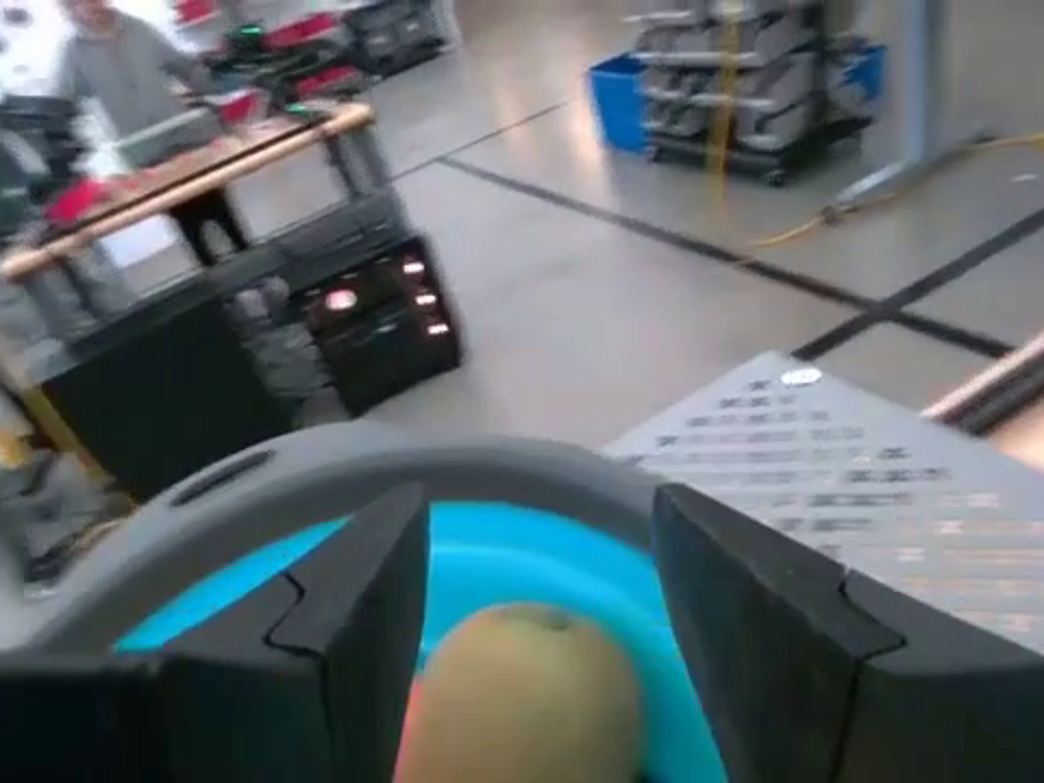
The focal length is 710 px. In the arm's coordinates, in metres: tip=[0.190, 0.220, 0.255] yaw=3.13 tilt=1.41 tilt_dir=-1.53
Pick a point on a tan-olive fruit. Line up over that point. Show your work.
Tan-olive fruit: pixel (516, 694)
Going straight down, the gripper lands at: (617, 750)
Offset right in the picture ≈ -0.017 m
Offset up in the picture ≈ 0.008 m
Picture right, in the arm's axes = (cos(yaw), sin(yaw)) = (cos(3.13), sin(3.13)) = (-1.000, 0.012)
Picture up, in the arm's axes = (-sin(yaw), cos(yaw)) = (-0.012, -1.000)
Move = offset right · picture right + offset up · picture up = -0.017 · (-1.000, 0.012) + 0.008 · (-0.012, -1.000) = (0.017, -0.008) m
Target = tip + move = (0.190, 0.220) + (0.017, -0.008) = (0.207, 0.212) m
Distance to move = √(0.017² + (-0.008)²) = 0.019 m
Already lined up (within 0.02 m)? 0.019 < 0.02, so yes
